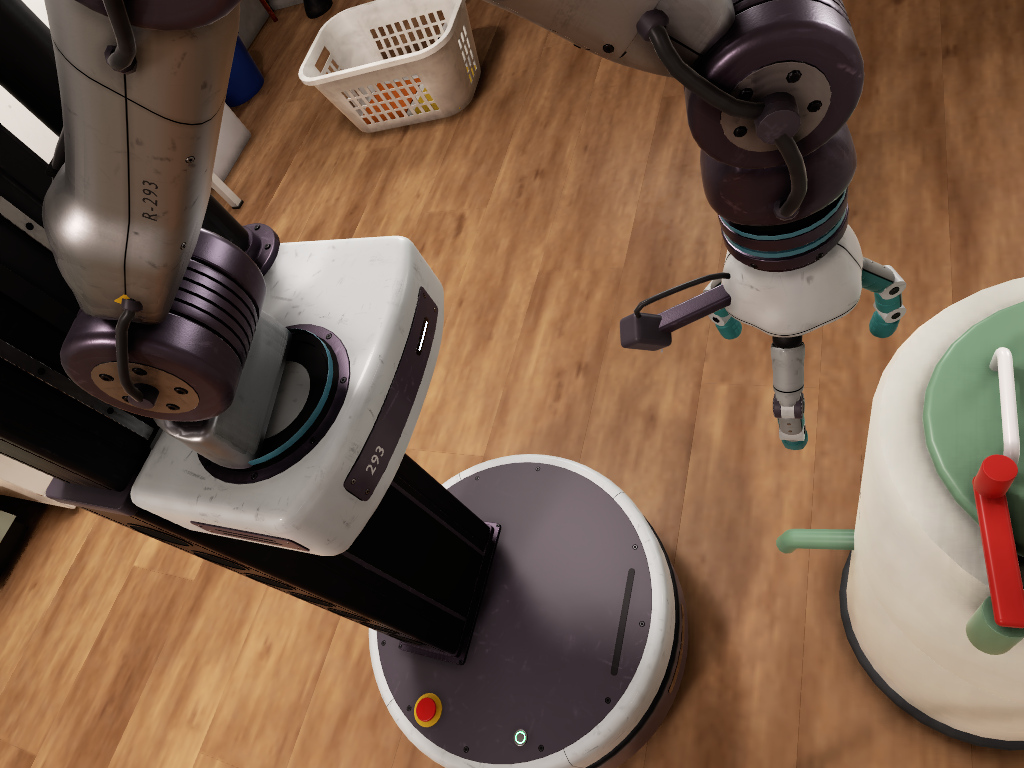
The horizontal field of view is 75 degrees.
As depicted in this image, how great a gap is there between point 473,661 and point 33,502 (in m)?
1.697

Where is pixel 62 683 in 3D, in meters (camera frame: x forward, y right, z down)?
(1.634, -1.092, 0.728)

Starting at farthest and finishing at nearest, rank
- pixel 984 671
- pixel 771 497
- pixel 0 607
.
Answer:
pixel 0 607, pixel 771 497, pixel 984 671

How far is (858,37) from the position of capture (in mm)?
1772

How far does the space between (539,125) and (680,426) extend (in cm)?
114.7

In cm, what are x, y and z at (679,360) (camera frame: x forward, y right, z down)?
(147.1, 36.6, -5.1)

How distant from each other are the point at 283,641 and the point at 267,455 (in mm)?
1151

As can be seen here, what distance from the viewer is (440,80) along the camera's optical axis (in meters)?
2.133

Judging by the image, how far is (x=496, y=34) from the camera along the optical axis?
95.80 inches

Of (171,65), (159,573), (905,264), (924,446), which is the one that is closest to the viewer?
(171,65)

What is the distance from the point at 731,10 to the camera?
0.772ft

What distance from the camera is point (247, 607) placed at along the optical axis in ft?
5.090

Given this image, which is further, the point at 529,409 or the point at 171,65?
the point at 529,409

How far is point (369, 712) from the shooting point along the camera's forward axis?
1320 mm

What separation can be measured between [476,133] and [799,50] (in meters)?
2.068

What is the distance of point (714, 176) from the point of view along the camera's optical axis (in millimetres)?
298

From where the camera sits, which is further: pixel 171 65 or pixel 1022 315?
pixel 1022 315

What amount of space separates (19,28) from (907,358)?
2.476 ft

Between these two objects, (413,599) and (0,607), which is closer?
(413,599)

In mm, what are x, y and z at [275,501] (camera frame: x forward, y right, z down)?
(480, -169, 84)

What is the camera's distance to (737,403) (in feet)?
4.497

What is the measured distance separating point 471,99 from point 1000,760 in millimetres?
2157

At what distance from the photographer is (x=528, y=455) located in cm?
120.7
